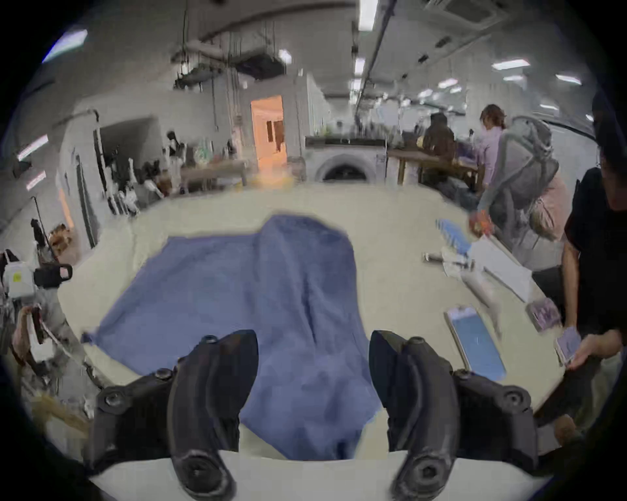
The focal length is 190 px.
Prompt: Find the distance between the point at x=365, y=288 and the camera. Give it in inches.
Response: 13.4

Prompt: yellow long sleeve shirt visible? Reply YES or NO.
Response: NO

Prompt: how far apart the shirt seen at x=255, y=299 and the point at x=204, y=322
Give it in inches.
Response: 4.2

